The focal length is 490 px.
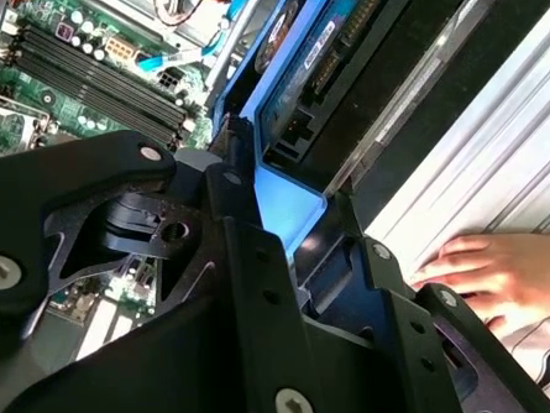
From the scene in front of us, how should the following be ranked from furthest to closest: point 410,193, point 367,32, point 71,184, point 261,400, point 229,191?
point 410,193
point 367,32
point 229,191
point 71,184
point 261,400

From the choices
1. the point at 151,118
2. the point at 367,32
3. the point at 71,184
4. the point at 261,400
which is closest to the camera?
the point at 261,400

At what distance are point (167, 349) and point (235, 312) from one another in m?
0.011

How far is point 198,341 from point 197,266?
25mm

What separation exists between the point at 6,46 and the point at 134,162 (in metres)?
0.311

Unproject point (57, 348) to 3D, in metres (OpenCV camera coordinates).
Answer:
(-0.184, 0.120, 0.404)

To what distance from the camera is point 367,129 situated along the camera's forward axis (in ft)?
0.470

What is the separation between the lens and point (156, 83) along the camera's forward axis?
364mm

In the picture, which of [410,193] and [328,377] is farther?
[410,193]

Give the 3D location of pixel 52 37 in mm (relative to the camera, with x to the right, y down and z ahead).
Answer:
(-162, -123, 347)

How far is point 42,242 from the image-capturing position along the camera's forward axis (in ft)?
0.236

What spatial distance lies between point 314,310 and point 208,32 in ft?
0.927

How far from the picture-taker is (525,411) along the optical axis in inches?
3.66

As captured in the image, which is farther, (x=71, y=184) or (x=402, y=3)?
(x=402, y=3)

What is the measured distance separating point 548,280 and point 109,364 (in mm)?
447

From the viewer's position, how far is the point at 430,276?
1.501ft

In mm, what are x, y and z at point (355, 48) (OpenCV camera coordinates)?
(22, -43, 134)

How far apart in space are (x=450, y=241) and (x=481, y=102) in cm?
13.0

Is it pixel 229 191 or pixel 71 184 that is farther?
pixel 229 191

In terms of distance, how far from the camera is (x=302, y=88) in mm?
142

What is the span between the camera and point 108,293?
470mm

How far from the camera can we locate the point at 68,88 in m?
0.365

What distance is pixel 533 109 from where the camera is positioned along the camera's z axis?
0.399 meters
